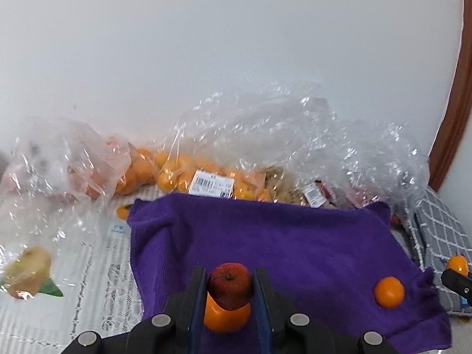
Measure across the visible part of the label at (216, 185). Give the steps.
Physical size: about 5.8 cm
Opposite edges: (191, 181), (232, 189)
Size in the image = sqrt((232 - 191)^2 + (189 - 181)^2) = 42 px
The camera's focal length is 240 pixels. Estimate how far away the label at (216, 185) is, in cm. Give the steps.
Depth = focal length * physical size / size in the image = 240 * 5.8 / 42 = 33.1 cm
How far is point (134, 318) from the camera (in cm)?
18.5
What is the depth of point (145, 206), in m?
0.259
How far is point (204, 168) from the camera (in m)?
0.349
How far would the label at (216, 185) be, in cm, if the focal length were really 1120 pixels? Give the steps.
Depth = focal length * physical size / size in the image = 1120 * 5.8 / 42 = 154.7 cm
